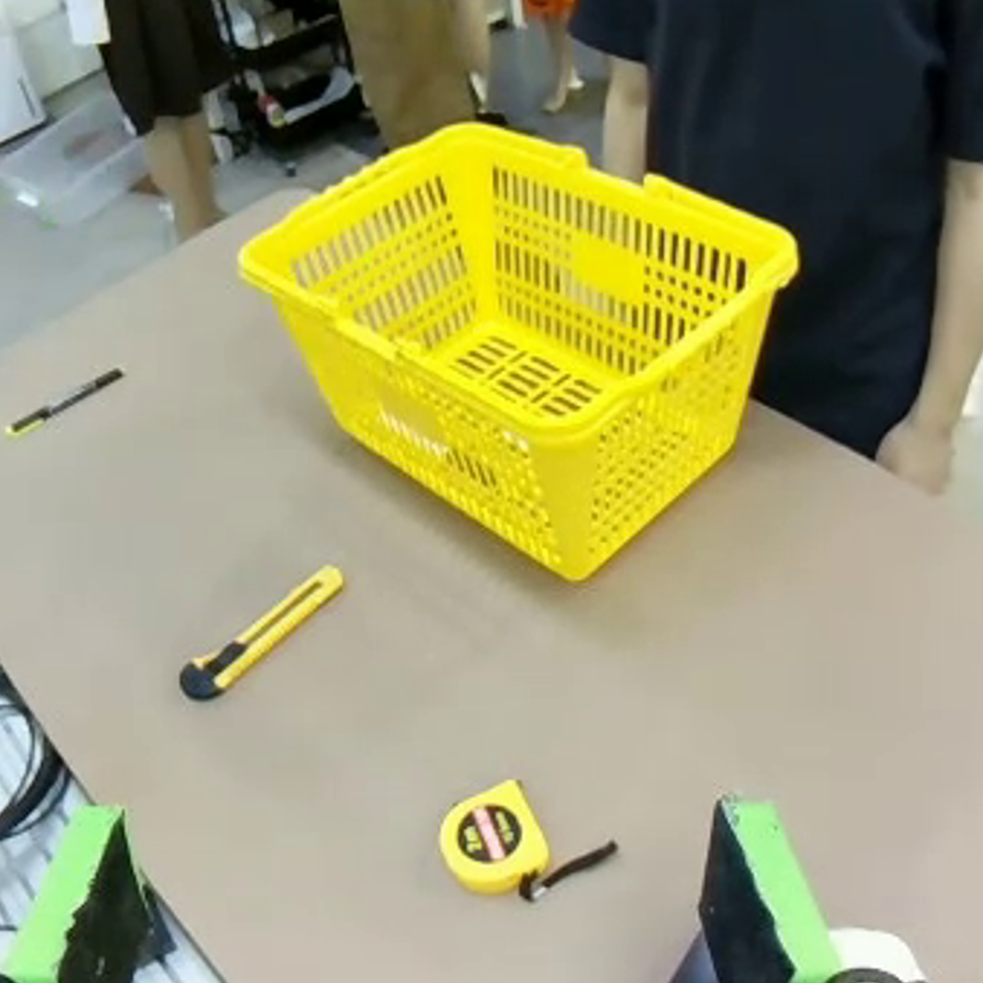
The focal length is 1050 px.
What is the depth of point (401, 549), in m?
0.80
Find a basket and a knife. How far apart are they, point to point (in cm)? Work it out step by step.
Basket: at (517, 334), depth: about 93.8 cm
Knife: at (259, 633), depth: about 75.6 cm
Gap in the image plane: about 32.2 cm
Depth gap = 93.8 - 75.6 = 18.2 cm
Straight-line distance = sqrt(gap in the image plane^2 + depth gap^2) = sqrt(32.2^2 + 18.2^2) = 37.0 cm
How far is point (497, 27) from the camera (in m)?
3.81
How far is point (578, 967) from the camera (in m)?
0.56
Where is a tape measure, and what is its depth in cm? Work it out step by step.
Position in the image: (500, 836)
Edge pixels: (447, 868), (537, 827)
Size in pixels = sqrt((537 - 447)^2 + (868 - 827)^2) = 99 px
Actual size: about 5.8 cm
Distance from the camera = focal length * actual size / size in pixels = 1050 * 5.8 / 99 = 61.5 cm
